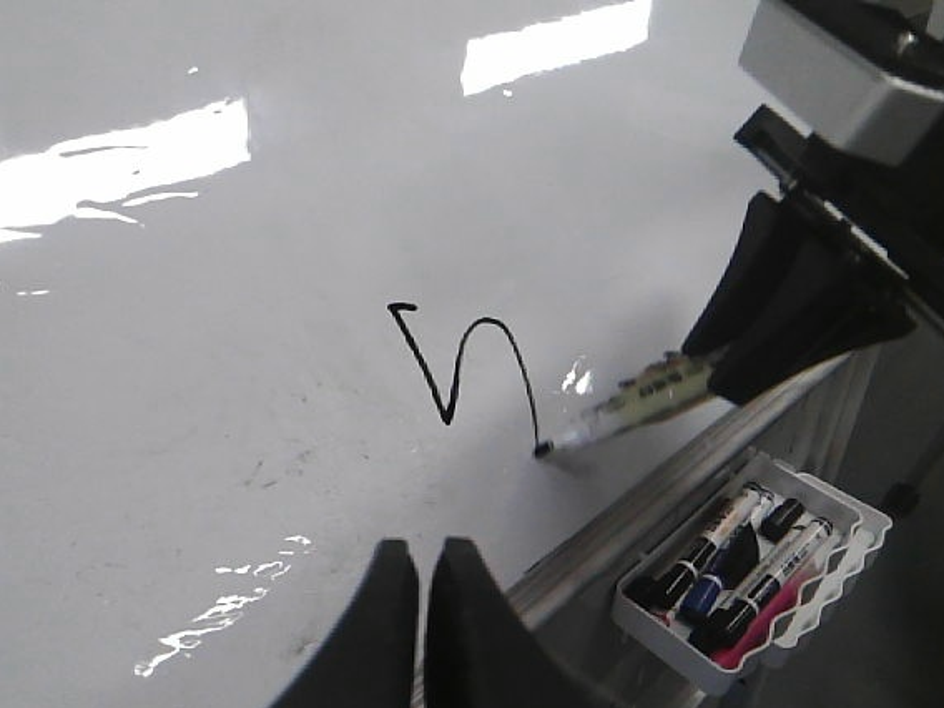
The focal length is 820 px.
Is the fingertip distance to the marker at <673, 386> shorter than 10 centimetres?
No.

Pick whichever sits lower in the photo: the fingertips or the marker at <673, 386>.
The fingertips.

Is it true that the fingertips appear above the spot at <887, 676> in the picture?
Yes.

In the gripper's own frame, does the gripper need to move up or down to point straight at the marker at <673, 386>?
Down.

